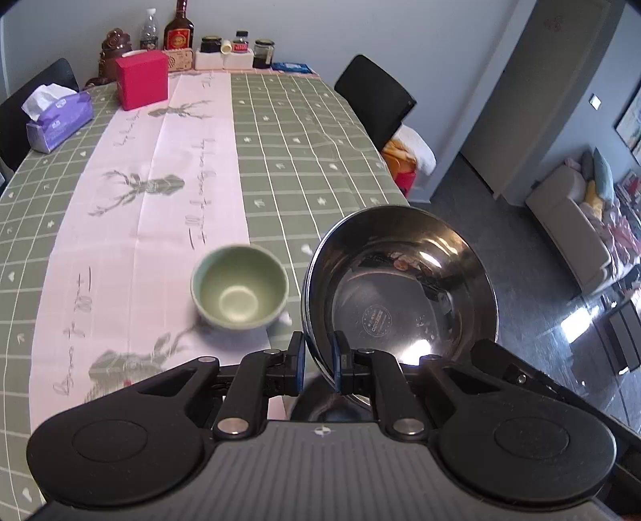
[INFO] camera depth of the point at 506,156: 200.2 cm
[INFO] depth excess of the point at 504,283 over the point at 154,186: 119.1 cm
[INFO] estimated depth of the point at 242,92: 66.6 cm
